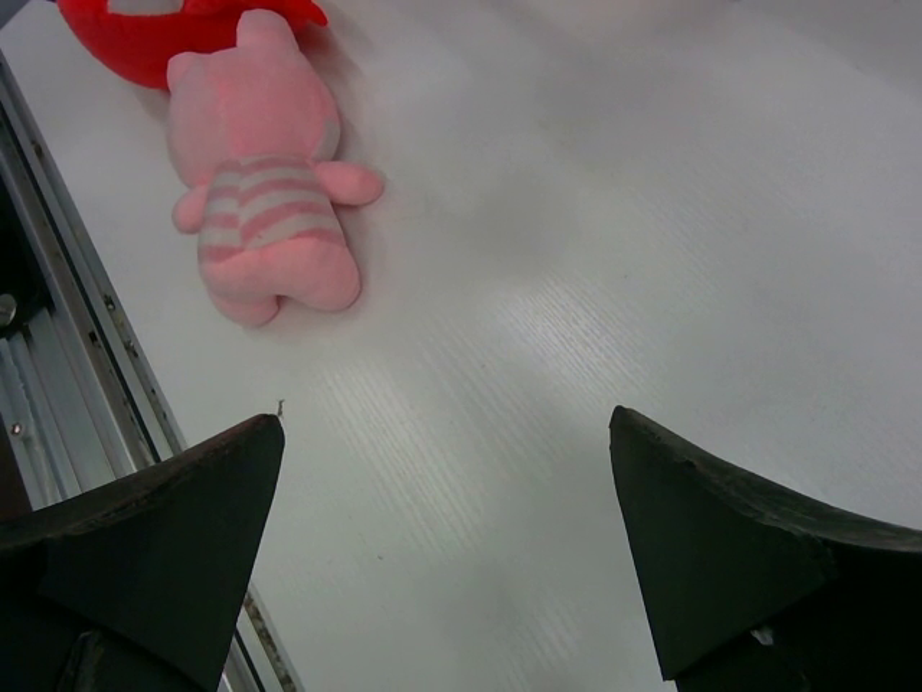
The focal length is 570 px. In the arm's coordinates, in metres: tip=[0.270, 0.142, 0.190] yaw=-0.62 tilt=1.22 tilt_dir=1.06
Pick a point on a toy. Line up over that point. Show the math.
Toy: at (133, 36)
Where the gripper would land: (549, 483)
Gap right in the picture ≈ -0.264 m
Gap up in the picture ≈ 0.311 m
Picture right, in the arm's axes = (cos(yaw), sin(yaw)) = (cos(-0.62), sin(-0.62)) = (0.814, -0.581)
Picture up, in the arm's axes = (-sin(yaw), cos(yaw)) = (0.581, 0.814)
Move = gap right * picture right + gap up * picture up = -0.264 * (0.814, -0.581) + 0.311 * (0.581, 0.814) = (-0.034, 0.407) m
Goal = tip + move = (0.270, 0.142) + (-0.034, 0.407) = (0.236, 0.549) m
Distance to move = sqrt((-0.034)^2 + 0.407^2) = 0.408 m
Already lined up (within 0.02 m)? 0.408 >= 0.02, so no
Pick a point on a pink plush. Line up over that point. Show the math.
Pink plush: at (254, 121)
Where the gripper would land: (549, 483)
Gap right in the picture ≈ -0.152 m
Gap up in the picture ≈ 0.210 m
Picture right, in the arm's axes = (cos(yaw), sin(yaw)) = (cos(-0.62), sin(-0.62)) = (0.814, -0.581)
Picture up, in the arm's axes = (-sin(yaw), cos(yaw)) = (0.581, 0.814)
Move = gap right * picture right + gap up * picture up = -0.152 * (0.814, -0.581) + 0.210 * (0.581, 0.814) = (-0.002, 0.259) m
Goal = tip + move = (0.270, 0.142) + (-0.002, 0.259) = (0.268, 0.401) m
Distance to move = sqrt((-0.002)^2 + 0.259^2) = 0.259 m
Already lined up (within 0.02 m)? 0.259 >= 0.02, so no
